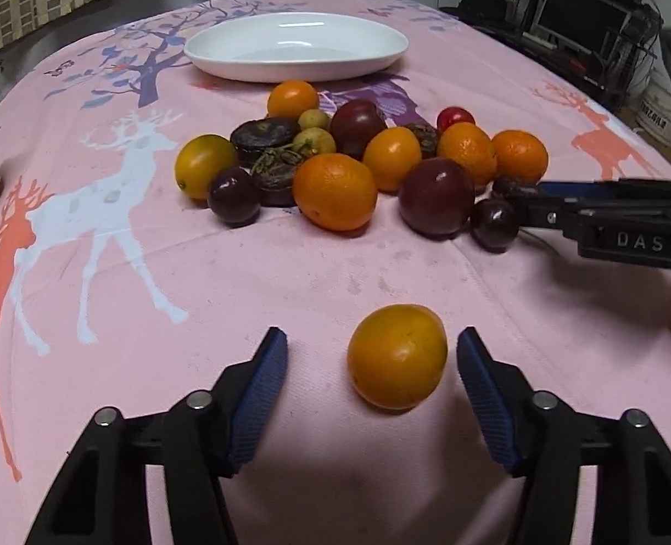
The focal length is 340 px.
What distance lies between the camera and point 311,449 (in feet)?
0.36

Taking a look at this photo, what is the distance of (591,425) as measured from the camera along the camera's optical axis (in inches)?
2.34

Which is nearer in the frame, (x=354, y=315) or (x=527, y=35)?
(x=354, y=315)

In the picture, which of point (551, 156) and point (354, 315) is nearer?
point (354, 315)

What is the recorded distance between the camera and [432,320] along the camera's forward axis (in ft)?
0.37

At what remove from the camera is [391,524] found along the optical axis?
9.2cm

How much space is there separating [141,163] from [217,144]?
0.271 feet

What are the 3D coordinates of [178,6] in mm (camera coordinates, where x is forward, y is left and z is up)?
(773, 558, 859)

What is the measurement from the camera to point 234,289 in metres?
0.15

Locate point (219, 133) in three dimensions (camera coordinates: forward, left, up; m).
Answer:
(0.231, 0.090, 0.103)

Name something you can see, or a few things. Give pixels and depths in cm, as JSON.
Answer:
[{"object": "white dish", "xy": [296, 46], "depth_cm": 35.2}, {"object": "lone yellow-orange fruit", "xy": [396, 356], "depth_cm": 10.4}, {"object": "pink tablecloth", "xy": [294, 285], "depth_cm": 15.4}]

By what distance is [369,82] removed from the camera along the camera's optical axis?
0.29 metres

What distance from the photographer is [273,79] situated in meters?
0.26

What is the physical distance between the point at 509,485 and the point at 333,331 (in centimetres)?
9.6

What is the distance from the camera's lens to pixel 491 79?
329mm

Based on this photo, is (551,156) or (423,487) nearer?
(423,487)

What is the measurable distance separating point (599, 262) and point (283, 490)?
0.21m

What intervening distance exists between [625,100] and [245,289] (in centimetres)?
151.7
